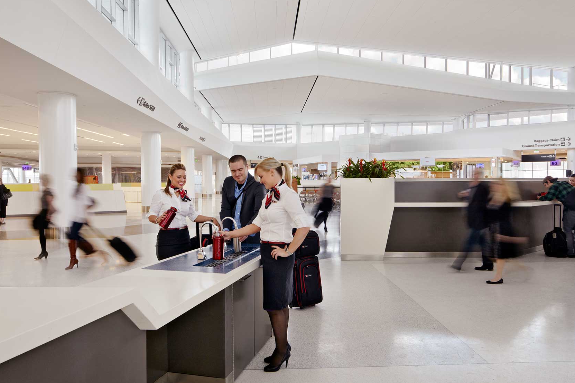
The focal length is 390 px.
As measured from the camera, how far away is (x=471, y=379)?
8.86 ft

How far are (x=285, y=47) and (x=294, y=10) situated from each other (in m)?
5.67

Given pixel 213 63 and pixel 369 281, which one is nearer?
pixel 369 281

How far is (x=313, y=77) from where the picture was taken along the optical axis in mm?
18555

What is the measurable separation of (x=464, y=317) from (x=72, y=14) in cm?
836

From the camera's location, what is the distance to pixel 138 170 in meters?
51.0

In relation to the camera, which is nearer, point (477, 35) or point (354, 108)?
point (477, 35)

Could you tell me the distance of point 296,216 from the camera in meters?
2.76

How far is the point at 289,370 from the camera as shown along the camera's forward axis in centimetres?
290

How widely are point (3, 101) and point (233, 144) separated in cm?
2459

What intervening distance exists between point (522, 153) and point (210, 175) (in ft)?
72.2

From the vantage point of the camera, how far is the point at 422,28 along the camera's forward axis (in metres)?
15.5

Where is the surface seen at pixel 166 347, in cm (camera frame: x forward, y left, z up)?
(261, 81, -105)

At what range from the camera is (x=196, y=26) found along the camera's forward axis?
1583 cm

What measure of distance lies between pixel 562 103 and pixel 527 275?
792 inches

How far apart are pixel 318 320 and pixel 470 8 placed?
13.5 m

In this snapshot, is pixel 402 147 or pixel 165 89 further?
pixel 402 147

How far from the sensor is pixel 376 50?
19.0 m

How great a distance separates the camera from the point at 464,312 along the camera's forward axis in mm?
4163

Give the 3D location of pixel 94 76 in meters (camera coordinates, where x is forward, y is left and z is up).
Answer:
(8.35, 4.08, 2.43)

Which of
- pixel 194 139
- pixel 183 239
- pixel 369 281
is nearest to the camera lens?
pixel 183 239

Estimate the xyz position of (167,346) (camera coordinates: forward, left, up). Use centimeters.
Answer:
(261, 80, -104)

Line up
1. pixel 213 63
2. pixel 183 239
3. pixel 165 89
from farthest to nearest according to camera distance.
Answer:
pixel 213 63 > pixel 165 89 > pixel 183 239
